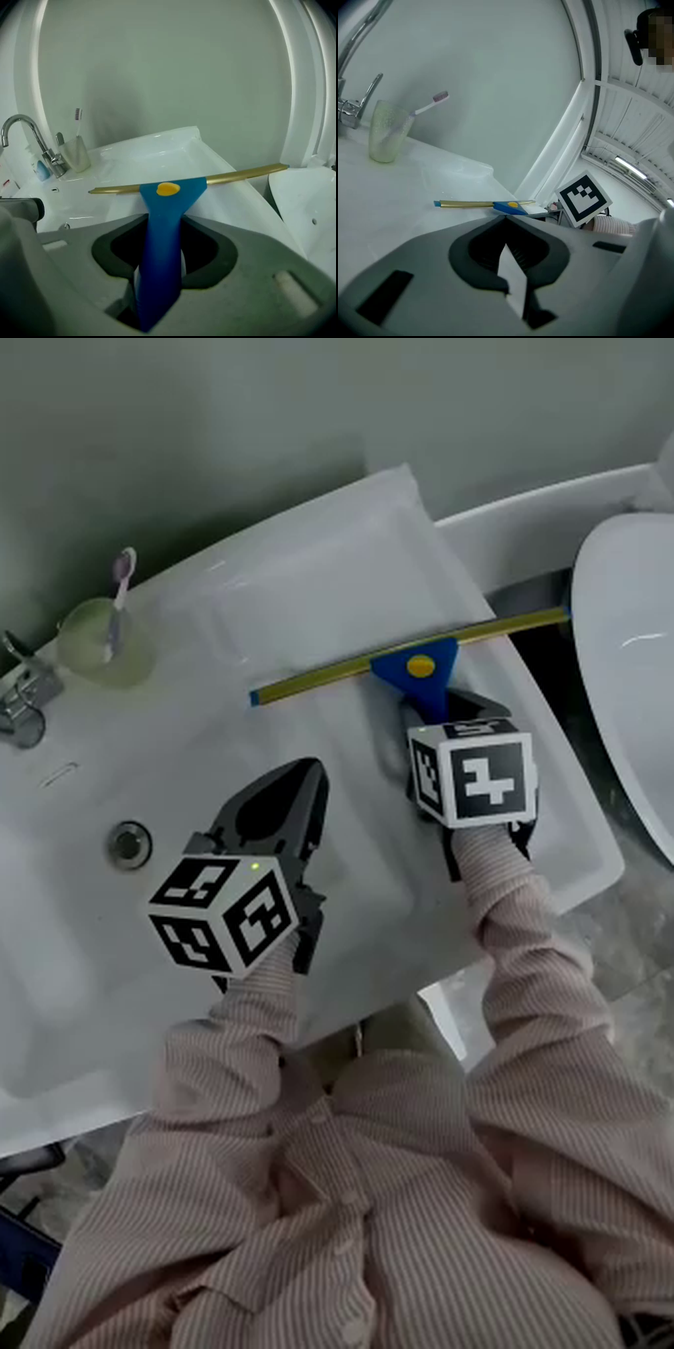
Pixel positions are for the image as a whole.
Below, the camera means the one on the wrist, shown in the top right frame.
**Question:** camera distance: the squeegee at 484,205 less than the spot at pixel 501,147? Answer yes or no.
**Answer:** yes

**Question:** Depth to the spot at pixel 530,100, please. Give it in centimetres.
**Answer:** approximately 58.4 centimetres

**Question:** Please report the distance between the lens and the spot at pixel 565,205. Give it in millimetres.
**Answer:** approximately 131 millimetres

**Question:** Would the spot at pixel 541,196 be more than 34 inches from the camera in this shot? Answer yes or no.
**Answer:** yes

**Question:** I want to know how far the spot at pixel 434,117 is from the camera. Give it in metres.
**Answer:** approximately 0.295 metres

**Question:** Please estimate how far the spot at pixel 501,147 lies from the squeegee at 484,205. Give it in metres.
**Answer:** approximately 0.473 metres

